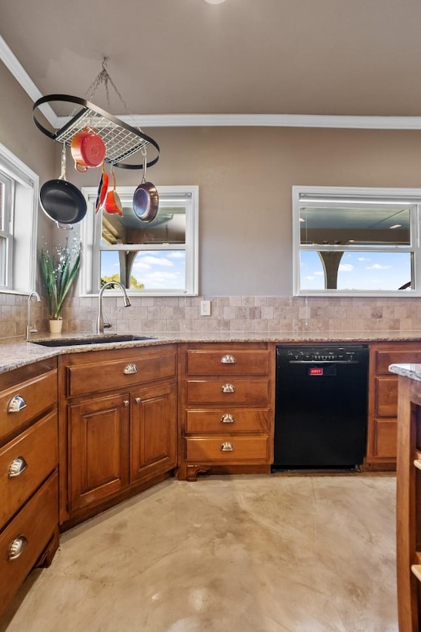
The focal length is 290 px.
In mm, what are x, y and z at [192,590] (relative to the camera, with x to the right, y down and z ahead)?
(-77, 1077, 1192)

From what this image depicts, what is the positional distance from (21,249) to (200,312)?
4.71 feet

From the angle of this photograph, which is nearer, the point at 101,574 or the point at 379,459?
the point at 101,574

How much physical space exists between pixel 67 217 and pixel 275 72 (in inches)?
68.2

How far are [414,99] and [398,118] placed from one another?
214mm

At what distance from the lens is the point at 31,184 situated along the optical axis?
2099 mm

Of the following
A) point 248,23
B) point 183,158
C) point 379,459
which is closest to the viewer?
point 248,23

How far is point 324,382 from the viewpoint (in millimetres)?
2015

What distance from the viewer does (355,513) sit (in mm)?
1713

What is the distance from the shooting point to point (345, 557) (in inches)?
55.2

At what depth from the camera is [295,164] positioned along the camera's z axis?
255 centimetres

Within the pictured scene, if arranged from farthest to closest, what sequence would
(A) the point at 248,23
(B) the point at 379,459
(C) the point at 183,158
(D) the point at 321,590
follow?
(C) the point at 183,158 > (B) the point at 379,459 > (A) the point at 248,23 > (D) the point at 321,590

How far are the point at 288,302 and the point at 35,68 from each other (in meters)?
2.50

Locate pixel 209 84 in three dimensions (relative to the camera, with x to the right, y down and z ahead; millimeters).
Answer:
(-11, -1676, 2063)

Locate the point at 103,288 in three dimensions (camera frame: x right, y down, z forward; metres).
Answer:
(-0.80, -0.21, 2.13)

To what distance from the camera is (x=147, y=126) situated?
243 centimetres

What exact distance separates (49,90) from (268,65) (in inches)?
62.3

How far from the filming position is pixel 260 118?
8.03 feet

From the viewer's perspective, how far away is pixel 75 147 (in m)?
1.56

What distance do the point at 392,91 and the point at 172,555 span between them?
329cm

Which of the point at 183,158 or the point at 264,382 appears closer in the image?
the point at 264,382

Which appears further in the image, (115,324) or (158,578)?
(115,324)

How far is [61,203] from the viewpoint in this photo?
187 cm
